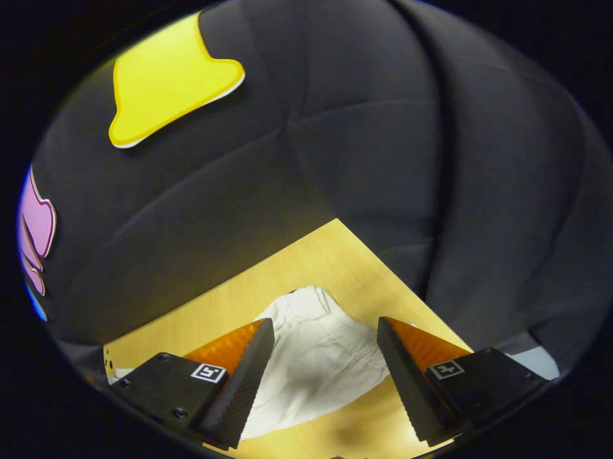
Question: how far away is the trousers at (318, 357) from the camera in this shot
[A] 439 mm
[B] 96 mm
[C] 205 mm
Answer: C

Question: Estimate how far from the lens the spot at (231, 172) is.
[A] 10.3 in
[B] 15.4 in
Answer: A

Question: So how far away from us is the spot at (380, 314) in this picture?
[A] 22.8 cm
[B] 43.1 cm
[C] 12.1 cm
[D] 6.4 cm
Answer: A

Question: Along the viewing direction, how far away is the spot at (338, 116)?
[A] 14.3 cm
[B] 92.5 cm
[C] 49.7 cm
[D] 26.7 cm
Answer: D

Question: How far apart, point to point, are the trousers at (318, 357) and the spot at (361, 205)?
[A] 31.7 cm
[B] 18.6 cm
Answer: A

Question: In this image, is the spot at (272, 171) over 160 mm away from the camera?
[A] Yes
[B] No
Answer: A

